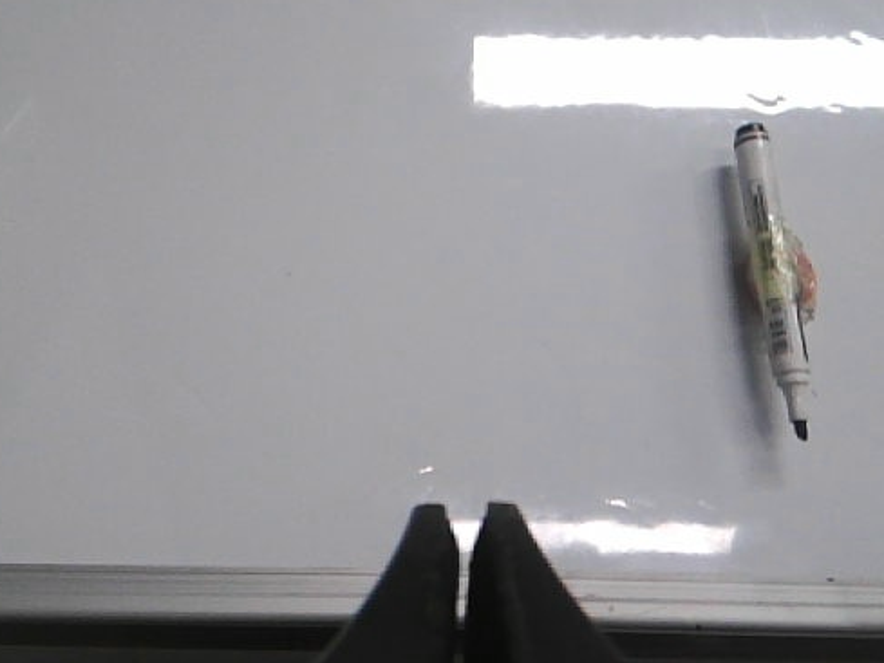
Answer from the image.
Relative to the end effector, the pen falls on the right.
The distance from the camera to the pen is 37.1 cm.
